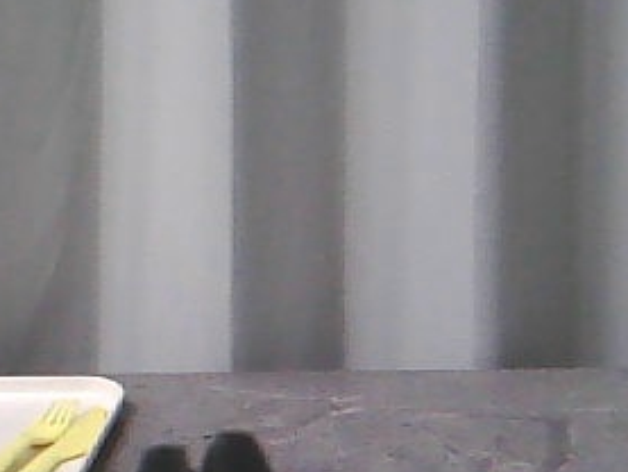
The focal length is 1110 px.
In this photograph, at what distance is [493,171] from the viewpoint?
777mm

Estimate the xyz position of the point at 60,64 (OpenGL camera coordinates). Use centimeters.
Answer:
(-18.4, 12.5, -79.7)

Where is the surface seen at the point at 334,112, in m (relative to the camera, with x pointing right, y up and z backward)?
(0.014, 0.087, -0.792)

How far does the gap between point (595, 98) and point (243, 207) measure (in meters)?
0.25

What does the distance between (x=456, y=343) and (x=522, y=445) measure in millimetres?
157

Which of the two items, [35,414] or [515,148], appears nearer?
[35,414]

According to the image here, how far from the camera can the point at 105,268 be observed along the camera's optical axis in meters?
0.83

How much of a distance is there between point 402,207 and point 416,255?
3.5cm

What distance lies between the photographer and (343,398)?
73.6 cm

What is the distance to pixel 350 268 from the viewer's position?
31.98 inches

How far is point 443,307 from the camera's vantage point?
803mm

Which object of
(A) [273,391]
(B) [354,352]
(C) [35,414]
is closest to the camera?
(C) [35,414]

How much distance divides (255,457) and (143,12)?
0.70 metres

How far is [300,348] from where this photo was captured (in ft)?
2.70

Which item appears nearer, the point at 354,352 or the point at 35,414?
the point at 35,414

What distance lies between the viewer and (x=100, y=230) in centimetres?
82.9

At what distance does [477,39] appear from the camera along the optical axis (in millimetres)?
755

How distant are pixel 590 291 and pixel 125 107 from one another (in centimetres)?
35.4

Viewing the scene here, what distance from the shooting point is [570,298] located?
0.82m

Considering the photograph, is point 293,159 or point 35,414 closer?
point 35,414

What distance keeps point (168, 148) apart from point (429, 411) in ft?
0.85

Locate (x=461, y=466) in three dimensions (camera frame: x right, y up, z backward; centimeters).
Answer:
(8.0, -12.7, -63.4)

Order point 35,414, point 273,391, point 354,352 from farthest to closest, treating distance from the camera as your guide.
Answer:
point 354,352, point 273,391, point 35,414
